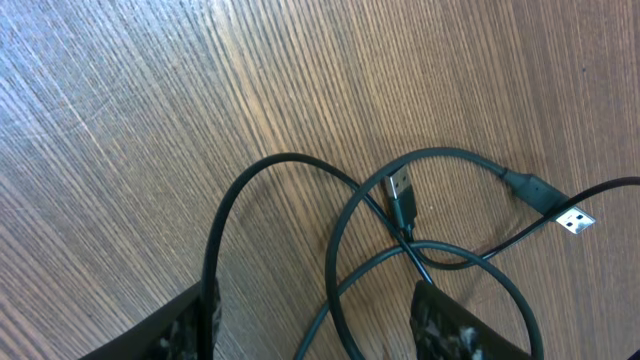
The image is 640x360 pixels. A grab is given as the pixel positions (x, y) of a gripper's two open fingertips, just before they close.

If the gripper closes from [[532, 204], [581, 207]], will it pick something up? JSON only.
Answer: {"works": false, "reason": "finger_hits_object"}

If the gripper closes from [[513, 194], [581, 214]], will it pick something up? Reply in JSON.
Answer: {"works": false, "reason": "slips"}

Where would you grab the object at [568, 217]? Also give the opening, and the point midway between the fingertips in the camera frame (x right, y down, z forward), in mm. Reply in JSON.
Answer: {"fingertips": [[526, 227], [565, 178]], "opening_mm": 35, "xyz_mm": [129, 12, 184]}

